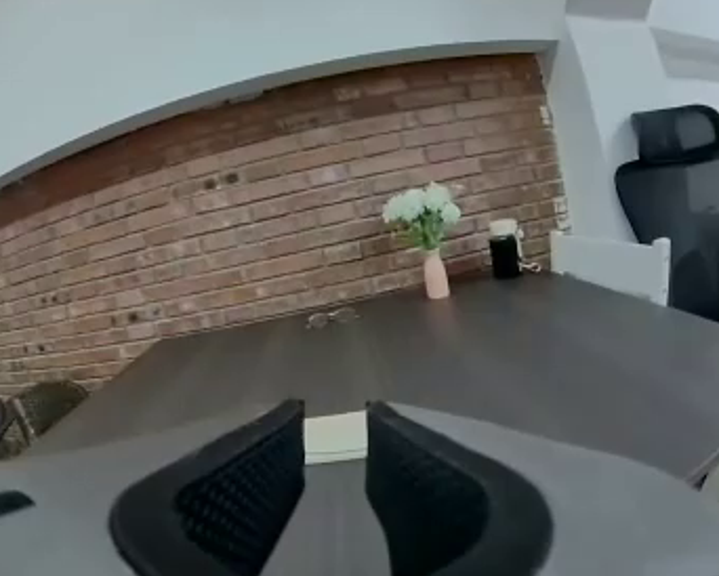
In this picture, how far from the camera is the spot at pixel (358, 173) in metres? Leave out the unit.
0.877
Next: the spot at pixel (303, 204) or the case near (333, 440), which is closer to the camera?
case near (333, 440)
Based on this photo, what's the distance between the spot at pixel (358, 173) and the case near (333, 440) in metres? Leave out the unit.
0.727
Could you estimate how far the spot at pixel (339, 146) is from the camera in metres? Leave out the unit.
0.855
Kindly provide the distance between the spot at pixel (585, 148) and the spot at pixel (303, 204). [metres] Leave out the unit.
0.867
